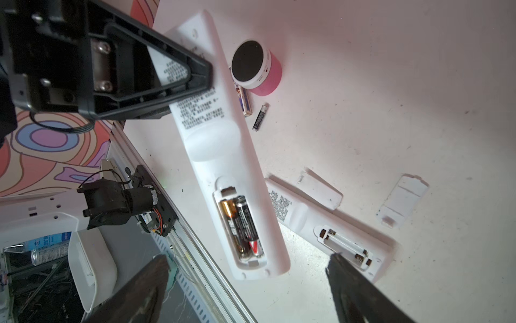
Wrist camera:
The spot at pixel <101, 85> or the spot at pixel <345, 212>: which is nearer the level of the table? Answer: The one that's lower is the spot at pixel <345, 212>.
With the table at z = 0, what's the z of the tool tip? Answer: The tool tip's height over the table is 197 mm.
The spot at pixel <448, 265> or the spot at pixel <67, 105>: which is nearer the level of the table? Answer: Of the spot at pixel <448, 265> and the spot at pixel <67, 105>, the spot at pixel <448, 265> is lower.
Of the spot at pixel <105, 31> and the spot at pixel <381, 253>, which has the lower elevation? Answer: Of the spot at pixel <105, 31> and the spot at pixel <381, 253>, the spot at pixel <381, 253> is lower.
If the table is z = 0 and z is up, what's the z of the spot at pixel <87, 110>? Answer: Relative to the table, the height of the spot at pixel <87, 110> is 232 mm.
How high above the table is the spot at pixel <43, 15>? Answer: Measured up from the table, the spot at pixel <43, 15> is at 250 mm.
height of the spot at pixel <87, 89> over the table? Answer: The spot at pixel <87, 89> is 233 mm above the table.
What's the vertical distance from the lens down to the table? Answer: The lens's height over the table is 276 mm.
